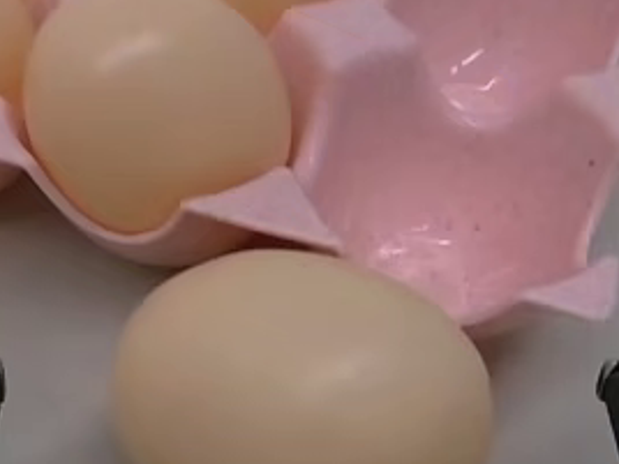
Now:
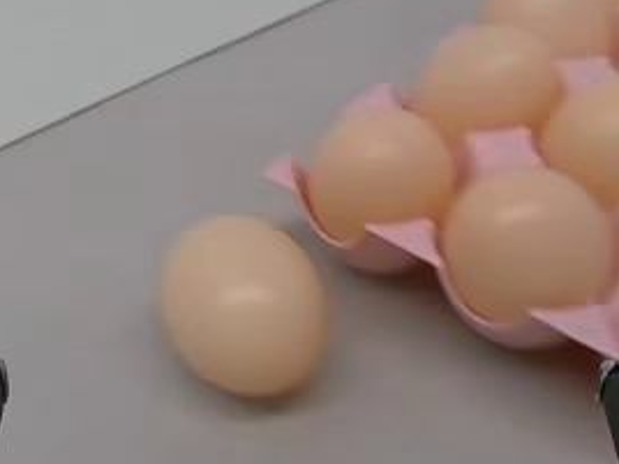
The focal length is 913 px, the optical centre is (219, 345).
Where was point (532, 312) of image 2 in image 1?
[188, 205]
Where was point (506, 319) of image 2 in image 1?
[153, 225]
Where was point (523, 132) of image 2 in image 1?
out of view
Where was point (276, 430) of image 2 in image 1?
out of view
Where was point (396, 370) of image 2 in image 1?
[16, 344]
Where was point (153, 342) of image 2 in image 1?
out of view
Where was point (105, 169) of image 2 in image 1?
out of view
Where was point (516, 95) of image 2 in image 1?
out of view
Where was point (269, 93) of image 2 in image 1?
out of view
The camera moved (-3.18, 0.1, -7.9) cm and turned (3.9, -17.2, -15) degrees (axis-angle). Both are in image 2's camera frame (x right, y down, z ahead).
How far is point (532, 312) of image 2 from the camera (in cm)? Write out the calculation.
Same point in image 1: (188, 205)
Lens distortion: small
Without the rotation = (188, 205) rotated by (-3.9, 17.2, 15) degrees = (495, 297)
Parallax in x = 495 - 532 = -37 px
Pixels from centre = 495 - 219 = 276 px
Depth = (focal length * move right - pixels from centre * move ahead) / parallax = (913 * (-3.18) - 276 * (-7.9)) / (-37) = (-2903.34 - (-2180.4)) / (-37) = -722.94 / (-37) = 19.5 cm
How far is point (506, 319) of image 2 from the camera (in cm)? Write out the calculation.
Same point in image 1: (153, 225)
Lens distortion: small
Without the rotation = (153, 225) rotated by (-3.9, 17.2, 15) degrees = (454, 308)
Parallax in x = 454 - 506 = -52 px
Pixels from centre = 454 - 219 = 235 px
Depth = (focal length * move right - pixels from centre * move ahead) / parallax = (913 * (-3.18) - 235 * (-7.9)) / (-52) = (-2903.34 - (-1856.5)) / (-52) = -1046.84 / (-52) = 20.1 cm
